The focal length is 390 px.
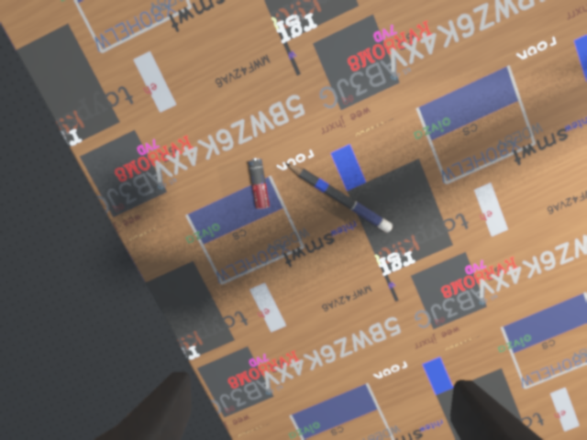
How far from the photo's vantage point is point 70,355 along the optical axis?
3.878ft

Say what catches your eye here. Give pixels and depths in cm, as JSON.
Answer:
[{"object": "battery", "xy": [259, 183], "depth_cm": 39.1}, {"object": "pencil", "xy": [341, 198], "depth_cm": 39.9}]

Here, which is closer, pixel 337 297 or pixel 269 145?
pixel 269 145

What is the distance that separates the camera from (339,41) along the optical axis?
38.1 cm

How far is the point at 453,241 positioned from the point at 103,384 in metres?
1.20

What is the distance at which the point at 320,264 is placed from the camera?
42.2 centimetres

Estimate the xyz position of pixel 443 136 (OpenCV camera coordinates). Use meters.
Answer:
(0.154, -0.086, 0.398)

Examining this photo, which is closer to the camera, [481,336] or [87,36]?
[87,36]

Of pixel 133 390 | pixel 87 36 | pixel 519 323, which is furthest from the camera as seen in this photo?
pixel 133 390

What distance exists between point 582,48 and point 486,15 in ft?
0.34

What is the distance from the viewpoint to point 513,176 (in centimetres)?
40.7

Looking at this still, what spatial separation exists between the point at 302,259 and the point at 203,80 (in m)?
0.21

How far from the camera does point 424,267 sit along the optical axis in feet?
1.39

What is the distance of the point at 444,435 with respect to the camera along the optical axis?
462 millimetres

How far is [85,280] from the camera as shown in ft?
3.74

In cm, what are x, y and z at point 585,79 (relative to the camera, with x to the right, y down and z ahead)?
(29.4, -14.2, 39.0)

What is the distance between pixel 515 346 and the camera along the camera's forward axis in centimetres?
44.2

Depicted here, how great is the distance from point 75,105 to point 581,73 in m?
0.51
